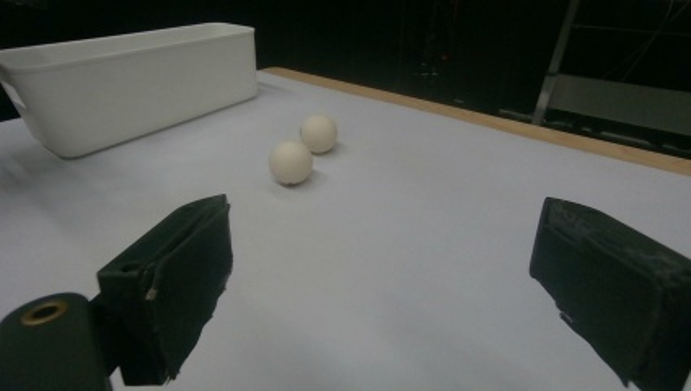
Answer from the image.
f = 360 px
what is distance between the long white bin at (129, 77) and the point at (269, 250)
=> I get 0.266 m.
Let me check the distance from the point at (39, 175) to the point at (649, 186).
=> approx 0.580 m
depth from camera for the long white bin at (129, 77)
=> Its depth is about 0.372 m.
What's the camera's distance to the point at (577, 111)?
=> Approximately 1.548 m.
